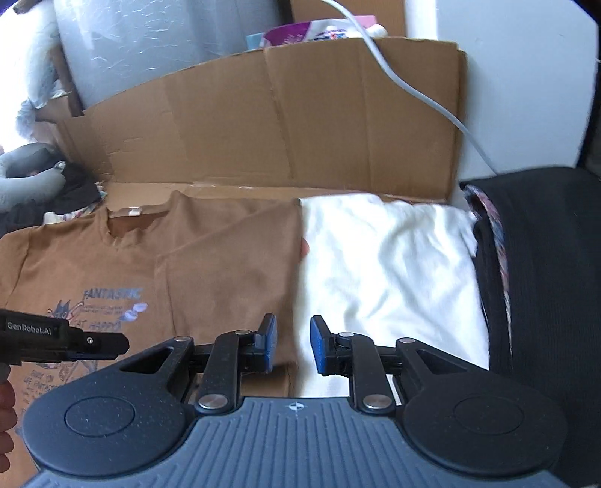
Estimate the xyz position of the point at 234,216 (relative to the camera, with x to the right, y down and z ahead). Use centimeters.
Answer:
(-8.5, -5.3, 37.5)

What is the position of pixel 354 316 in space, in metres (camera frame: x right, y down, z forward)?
(0.053, 0.056, 0.253)

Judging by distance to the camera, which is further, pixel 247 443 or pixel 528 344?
pixel 528 344

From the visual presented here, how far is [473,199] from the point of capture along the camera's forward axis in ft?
0.716

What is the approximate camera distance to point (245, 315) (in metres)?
0.267

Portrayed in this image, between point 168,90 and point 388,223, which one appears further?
point 168,90

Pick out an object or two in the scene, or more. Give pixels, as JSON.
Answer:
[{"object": "white cable", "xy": [414, 92]}]

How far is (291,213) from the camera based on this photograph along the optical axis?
35.1cm

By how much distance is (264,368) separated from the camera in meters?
0.091

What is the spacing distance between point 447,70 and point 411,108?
0.222 feet

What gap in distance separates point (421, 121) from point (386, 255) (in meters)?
0.168

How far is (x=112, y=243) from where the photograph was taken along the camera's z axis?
1.271 ft

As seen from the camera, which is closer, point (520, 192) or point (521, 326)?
point (521, 326)

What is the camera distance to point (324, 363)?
0.093 m

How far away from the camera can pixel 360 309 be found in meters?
0.256

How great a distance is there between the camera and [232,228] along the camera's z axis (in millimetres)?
357

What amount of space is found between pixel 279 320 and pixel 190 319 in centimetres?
9.6

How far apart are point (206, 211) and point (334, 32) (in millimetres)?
320
